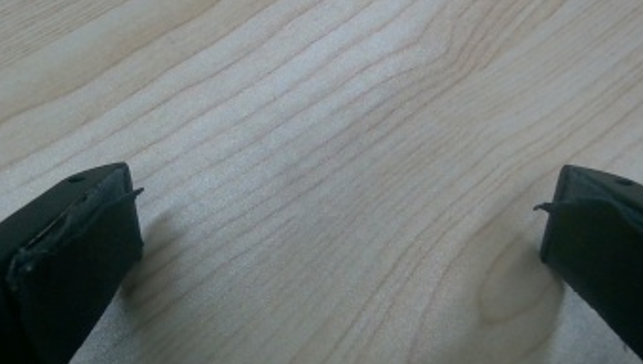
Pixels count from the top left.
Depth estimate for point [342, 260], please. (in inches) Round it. Around 4 in
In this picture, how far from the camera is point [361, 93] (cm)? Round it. Around 12 cm
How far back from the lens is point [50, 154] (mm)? Around 107 mm
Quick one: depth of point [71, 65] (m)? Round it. Around 0.12 m
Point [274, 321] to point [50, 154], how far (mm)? Around 74 mm
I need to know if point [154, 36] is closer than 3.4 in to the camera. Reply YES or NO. NO
